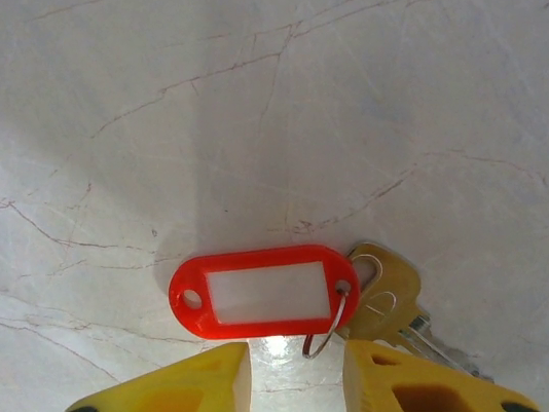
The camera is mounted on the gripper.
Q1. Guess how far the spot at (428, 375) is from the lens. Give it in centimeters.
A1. 7 cm

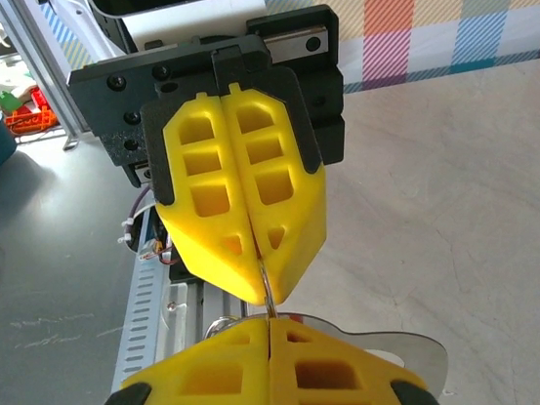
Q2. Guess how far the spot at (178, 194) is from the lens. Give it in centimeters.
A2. 11 cm

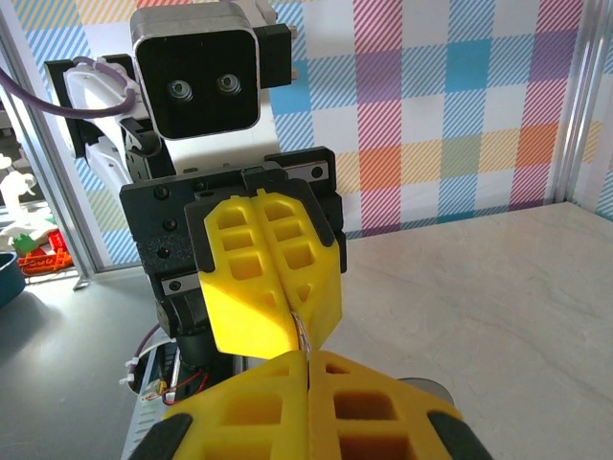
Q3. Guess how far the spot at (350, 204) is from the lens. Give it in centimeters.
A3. 79 cm

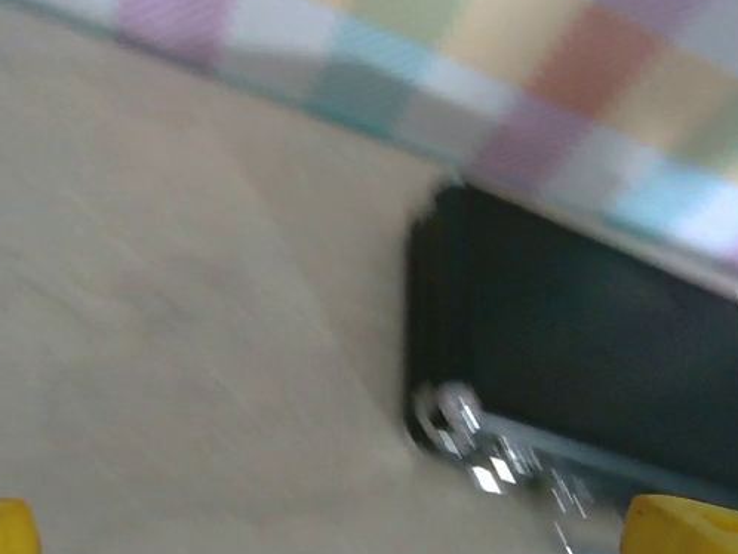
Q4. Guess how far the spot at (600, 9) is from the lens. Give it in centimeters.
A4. 49 cm

